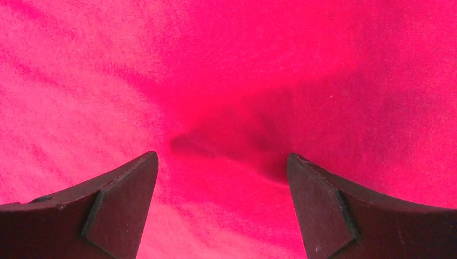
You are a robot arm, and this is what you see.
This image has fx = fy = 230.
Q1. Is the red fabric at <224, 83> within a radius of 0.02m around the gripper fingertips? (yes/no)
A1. No.

